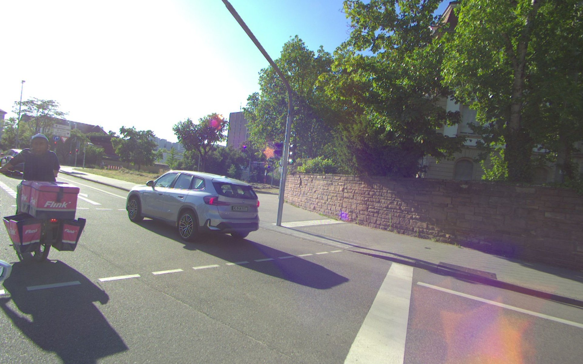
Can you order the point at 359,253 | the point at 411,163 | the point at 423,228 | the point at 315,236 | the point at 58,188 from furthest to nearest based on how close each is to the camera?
1. the point at 411,163
2. the point at 423,228
3. the point at 315,236
4. the point at 359,253
5. the point at 58,188

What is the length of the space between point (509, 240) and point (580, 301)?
420 centimetres

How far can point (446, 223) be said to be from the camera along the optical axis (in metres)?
11.3

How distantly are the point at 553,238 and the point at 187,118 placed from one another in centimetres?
4988

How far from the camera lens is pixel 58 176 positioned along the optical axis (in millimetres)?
5112

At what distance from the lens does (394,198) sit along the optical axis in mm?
13072

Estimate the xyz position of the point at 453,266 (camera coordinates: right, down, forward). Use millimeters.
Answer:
(4175, 1909, 7796)

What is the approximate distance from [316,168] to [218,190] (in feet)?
44.4

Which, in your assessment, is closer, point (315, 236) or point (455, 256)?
point (455, 256)

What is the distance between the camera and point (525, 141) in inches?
403

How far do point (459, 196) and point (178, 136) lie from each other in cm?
4635

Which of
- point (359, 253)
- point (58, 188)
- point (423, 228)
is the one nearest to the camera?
point (58, 188)

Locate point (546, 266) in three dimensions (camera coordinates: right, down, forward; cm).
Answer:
(763, 220, 901)

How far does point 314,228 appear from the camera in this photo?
39.4 ft

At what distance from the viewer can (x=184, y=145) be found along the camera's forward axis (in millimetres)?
47625

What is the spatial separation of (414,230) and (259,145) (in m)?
31.2

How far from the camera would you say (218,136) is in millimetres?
49691

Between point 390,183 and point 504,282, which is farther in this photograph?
point 390,183

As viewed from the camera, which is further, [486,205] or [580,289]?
[486,205]

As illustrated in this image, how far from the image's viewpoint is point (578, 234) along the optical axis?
885cm

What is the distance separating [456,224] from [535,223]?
2.31 metres

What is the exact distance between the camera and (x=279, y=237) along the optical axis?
9.35 meters

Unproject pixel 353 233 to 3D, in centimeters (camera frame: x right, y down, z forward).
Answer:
(237, 163, 1168)
